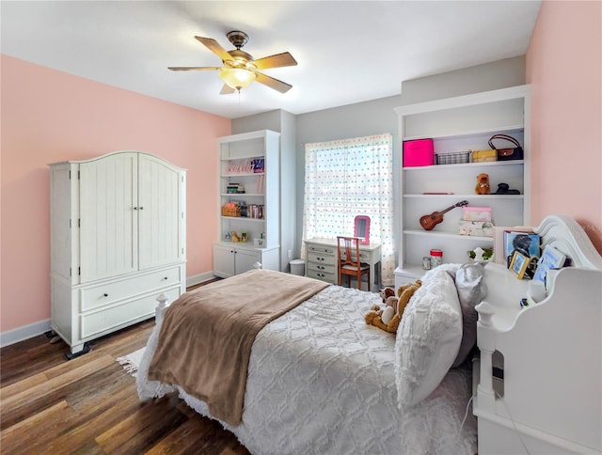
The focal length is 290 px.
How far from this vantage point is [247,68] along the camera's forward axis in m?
2.33

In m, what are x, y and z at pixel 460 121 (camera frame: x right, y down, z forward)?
(1.64, -1.09, 3.00)

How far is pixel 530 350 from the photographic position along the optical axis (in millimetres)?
900

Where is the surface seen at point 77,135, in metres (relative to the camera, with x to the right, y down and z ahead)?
(-2.41, -0.99, 3.15)

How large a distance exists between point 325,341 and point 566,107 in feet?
5.59

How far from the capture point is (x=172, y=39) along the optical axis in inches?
94.3

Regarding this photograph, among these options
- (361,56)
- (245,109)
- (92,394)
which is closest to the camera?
(92,394)

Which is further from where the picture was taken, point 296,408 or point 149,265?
point 149,265

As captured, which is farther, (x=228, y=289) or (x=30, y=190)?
(x=30, y=190)

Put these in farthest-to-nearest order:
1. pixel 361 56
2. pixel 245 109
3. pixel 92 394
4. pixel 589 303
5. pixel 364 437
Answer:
1. pixel 245 109
2. pixel 361 56
3. pixel 92 394
4. pixel 364 437
5. pixel 589 303

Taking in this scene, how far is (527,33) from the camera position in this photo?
2328 millimetres

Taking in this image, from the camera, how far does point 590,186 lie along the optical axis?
3.86ft

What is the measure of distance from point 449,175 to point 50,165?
4003 millimetres

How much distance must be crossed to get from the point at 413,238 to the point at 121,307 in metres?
3.17

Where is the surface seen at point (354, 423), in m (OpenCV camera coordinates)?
(0.23, 0.83, 1.24)

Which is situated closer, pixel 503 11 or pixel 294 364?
pixel 294 364

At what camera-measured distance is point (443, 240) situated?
3.15 meters

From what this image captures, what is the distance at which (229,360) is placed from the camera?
5.26 feet

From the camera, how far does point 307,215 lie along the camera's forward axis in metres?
4.46

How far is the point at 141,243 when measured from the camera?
308 cm

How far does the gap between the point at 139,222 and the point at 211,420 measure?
210 centimetres

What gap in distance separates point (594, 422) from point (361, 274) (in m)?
2.82

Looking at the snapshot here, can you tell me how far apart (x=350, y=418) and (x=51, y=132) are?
369 cm
